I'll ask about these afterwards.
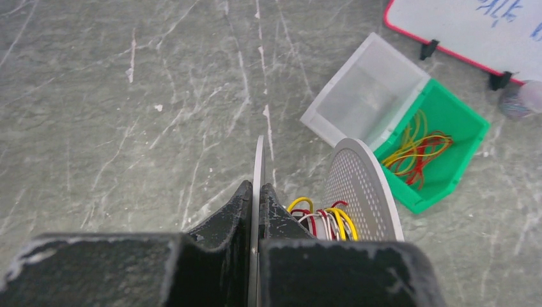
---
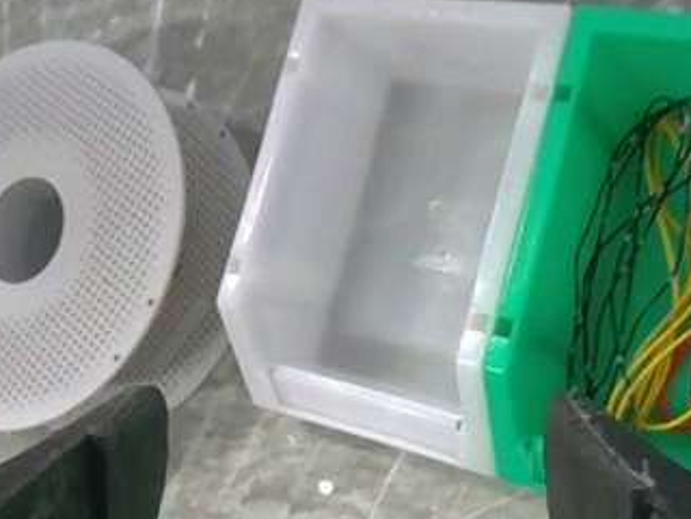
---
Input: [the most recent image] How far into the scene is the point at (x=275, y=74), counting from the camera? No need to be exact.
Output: Depth: 509 millimeters.
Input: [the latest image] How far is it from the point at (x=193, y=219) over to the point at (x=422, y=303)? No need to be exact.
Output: About 122 millimeters.
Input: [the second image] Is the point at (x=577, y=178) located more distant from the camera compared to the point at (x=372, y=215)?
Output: No.
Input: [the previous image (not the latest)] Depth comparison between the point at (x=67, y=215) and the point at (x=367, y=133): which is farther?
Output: The point at (x=367, y=133) is further.
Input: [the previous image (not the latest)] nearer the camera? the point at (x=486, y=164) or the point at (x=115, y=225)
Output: That would be the point at (x=115, y=225).
